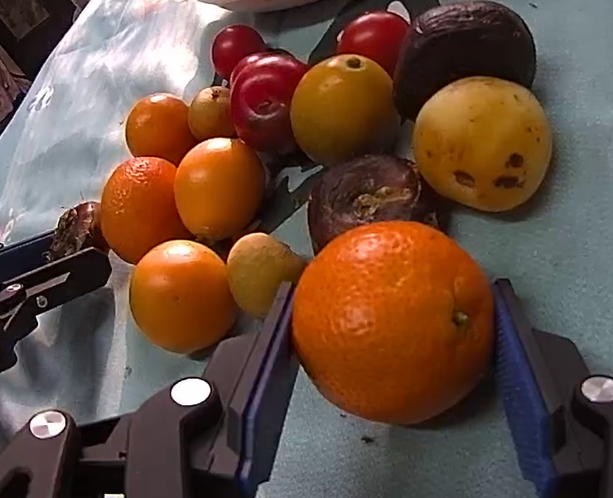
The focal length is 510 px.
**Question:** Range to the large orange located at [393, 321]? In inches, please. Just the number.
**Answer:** 3.8

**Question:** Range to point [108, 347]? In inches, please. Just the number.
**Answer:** 8.4

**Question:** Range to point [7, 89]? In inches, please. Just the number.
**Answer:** 67.5

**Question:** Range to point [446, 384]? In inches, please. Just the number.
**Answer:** 3.9

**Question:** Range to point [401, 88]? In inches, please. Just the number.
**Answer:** 5.9

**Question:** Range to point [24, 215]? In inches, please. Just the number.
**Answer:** 14.0

